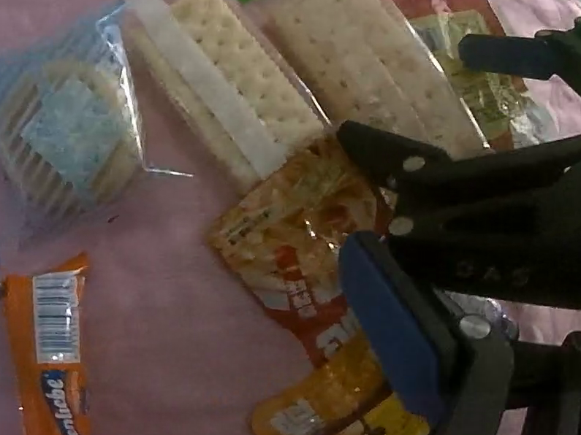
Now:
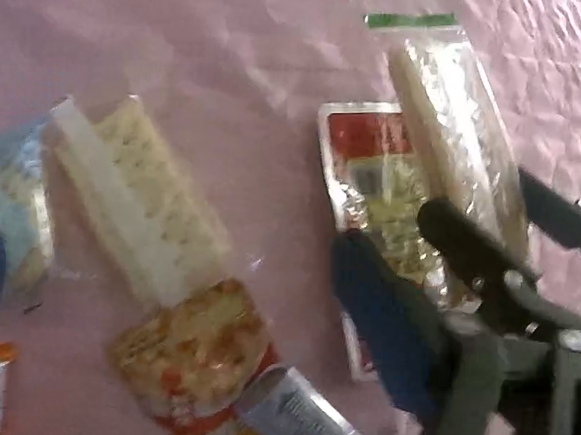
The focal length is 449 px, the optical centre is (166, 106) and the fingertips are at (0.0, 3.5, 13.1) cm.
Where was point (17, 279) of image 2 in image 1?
[98, 185]
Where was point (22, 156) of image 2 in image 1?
[101, 41]
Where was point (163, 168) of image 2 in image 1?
[248, 44]
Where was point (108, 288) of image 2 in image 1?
[203, 179]
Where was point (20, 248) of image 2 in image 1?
[104, 143]
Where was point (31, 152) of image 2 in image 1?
[111, 36]
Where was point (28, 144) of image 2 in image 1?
[106, 28]
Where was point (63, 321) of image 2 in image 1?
[154, 221]
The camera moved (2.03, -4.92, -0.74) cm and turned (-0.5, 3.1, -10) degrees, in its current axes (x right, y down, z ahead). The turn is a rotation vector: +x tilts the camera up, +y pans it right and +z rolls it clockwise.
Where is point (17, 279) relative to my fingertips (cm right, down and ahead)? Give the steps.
Match in image 1: (98, 185)
Lens distortion: too large to triangulate
Estimated depth: about 15.3 cm
Right of the camera: about -5.6 cm
Down from the camera: about 6.5 cm
Offset = (right, down, depth) - fingertips = (-5.6, 6.5, 15.3) - (0.0, 3.5, 13.1) = (-5.6, 3.0, 2.2) cm
Between the fingers? no
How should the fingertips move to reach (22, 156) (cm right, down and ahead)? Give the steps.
Match in image 1: (101, 41)
Lens distortion: small
Corrected for the turn = (101, 41) rotated by (0.5, -3.1, 10) degrees = (89, 24)
Disparity in y = 24 - 156 = -132 px
Pixels from centre = 24 - 106 = -82 px
Depth = (focal length * move down - pixels from centre * move ahead) / disparity = (449 * (-4.92) - (-82) * (-0.74)) / (-132) = (-2209.08 - 60.68) / (-132) = -2269.76 / (-132) = 17.2 cm
Right of the camera: about -5.7 cm
Down from the camera: about 2.0 cm
Offset = (right, down, depth) - fingertips = (-5.7, 2.0, 17.2) - (0.0, 3.5, 13.1) = (-5.7, -1.5, 4.1) cm
Between the fingers? no
